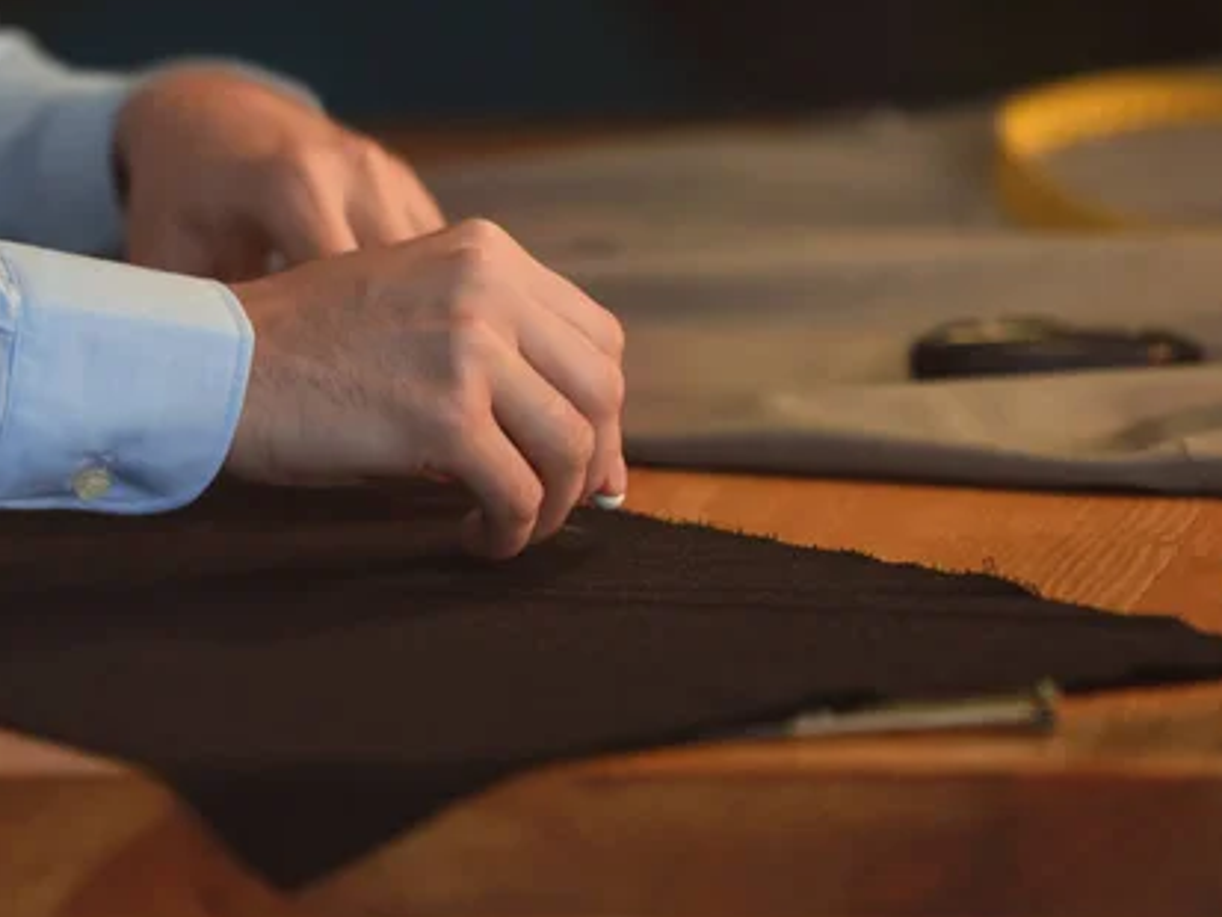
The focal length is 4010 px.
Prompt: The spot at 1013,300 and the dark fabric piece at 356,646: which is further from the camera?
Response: spot at 1013,300

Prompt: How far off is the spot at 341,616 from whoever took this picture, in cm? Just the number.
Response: 125.8

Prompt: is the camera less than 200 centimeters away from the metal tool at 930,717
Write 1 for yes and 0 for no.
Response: 1

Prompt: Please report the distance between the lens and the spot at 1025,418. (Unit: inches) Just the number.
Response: 59.4

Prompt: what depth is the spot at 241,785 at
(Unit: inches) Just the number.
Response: 44.4

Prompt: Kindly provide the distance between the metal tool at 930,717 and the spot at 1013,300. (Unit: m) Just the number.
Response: 0.607

